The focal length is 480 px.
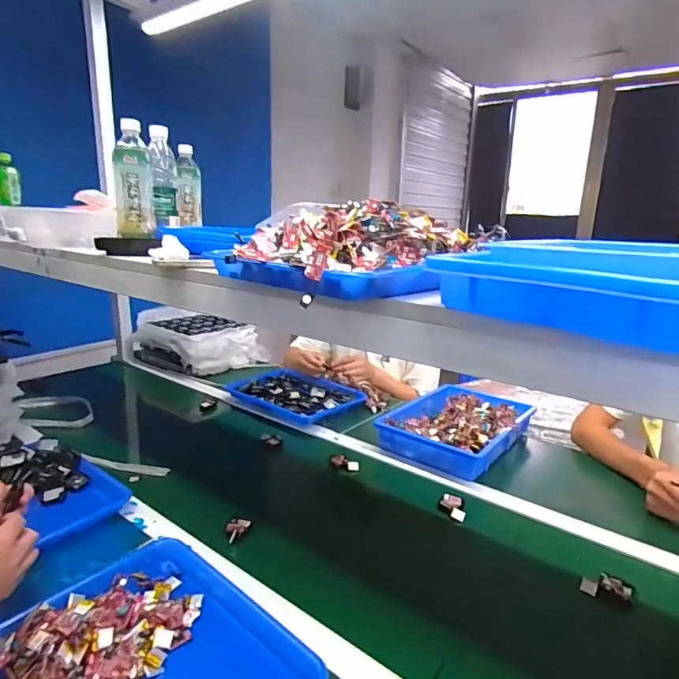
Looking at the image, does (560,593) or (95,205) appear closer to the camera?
(560,593)

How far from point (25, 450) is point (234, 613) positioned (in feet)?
1.730

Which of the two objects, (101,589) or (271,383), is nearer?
(101,589)

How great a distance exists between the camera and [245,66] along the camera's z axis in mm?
1811

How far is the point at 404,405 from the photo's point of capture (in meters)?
1.178

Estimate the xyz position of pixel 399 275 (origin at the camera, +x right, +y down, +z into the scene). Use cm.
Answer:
(5.5, -5.7, 42.9)

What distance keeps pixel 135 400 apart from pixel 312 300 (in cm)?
136.1

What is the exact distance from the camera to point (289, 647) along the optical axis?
52.7cm

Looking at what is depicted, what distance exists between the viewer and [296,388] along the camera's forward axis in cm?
123.2

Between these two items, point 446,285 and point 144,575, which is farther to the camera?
point 144,575

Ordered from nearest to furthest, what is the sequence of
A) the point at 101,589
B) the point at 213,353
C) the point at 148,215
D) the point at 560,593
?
the point at 101,589 < the point at 560,593 < the point at 148,215 < the point at 213,353

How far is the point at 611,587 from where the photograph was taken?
64.1 cm

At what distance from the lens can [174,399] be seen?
1.692 metres

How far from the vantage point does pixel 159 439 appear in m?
1.678

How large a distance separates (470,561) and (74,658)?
0.556 meters

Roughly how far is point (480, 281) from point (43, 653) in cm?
58.0

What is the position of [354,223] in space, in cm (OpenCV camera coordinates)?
(1.5, -11.5, 47.4)

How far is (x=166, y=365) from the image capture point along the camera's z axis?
1431mm

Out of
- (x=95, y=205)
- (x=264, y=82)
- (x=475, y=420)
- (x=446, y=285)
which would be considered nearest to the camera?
(x=446, y=285)

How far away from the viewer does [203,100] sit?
5.250 ft

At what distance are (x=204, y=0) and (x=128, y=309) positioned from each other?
989mm

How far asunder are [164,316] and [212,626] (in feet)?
3.758

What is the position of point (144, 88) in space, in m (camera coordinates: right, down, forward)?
(-0.559, -0.722, 1.365)
